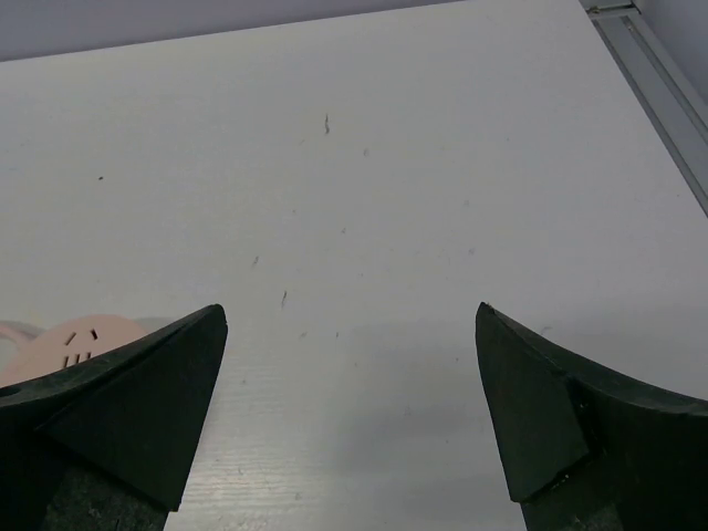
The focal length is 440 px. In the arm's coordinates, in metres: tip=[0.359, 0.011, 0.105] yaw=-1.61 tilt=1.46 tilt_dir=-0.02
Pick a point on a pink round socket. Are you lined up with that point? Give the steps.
Pink round socket: at (74, 342)
Spot straight below the gripper: (377, 400)
Gap right in the image ~ -0.163 m
Gap up in the image ~ 0.027 m
Image right, in the arm's axes = (cos(yaw), sin(yaw)) = (cos(-1.61), sin(-1.61)) = (-0.039, -0.999)
Image up, in the arm's axes = (-sin(yaw), cos(yaw)) = (0.999, -0.039)
Move = gap right * image right + gap up * image up = -0.163 * (-0.039, -0.999) + 0.027 * (0.999, -0.039) = (0.033, 0.162) m
Goal = tip + move = (0.359, 0.011) + (0.033, 0.162) = (0.392, 0.173) m
Distance to move = sqrt(0.033**2 + 0.162**2) = 0.165 m
Lined up (within 0.02 m)? 0.165 >= 0.02, so no
